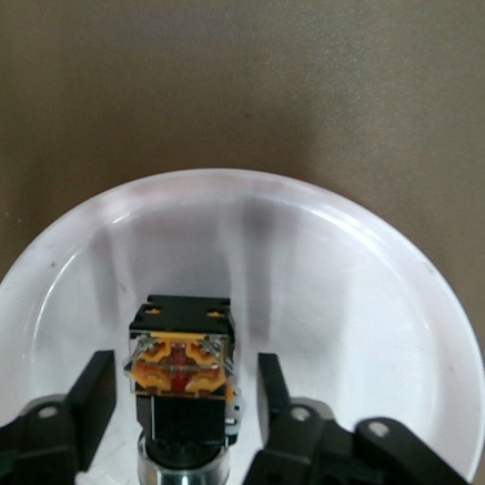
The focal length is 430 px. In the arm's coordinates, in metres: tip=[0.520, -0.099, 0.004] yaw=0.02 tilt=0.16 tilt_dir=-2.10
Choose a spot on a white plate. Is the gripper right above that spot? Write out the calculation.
White plate: pixel (331, 290)
Where the gripper would land: (188, 376)
Offset right in the picture: about 0.052 m
Offset up in the picture: about 0.035 m
Picture right, in the arm's axes = (cos(yaw), sin(yaw)) = (cos(0.02), sin(0.02)) = (1.000, 0.020)
Picture up, in the arm's axes = (-sin(yaw), cos(yaw)) = (-0.020, 1.000)
Move = offset right * picture right + offset up * picture up = 0.052 * (1.000, 0.020) + 0.035 * (-0.020, 1.000) = (0.051, 0.036) m
New position = tip + move = (0.520, -0.099) + (0.051, 0.036) = (0.571, -0.063) m
Length of the move = sqrt(0.051^2 + 0.036^2) = 0.062 m
Lined up (within 0.02 m)? 0.062 >= 0.02, so no
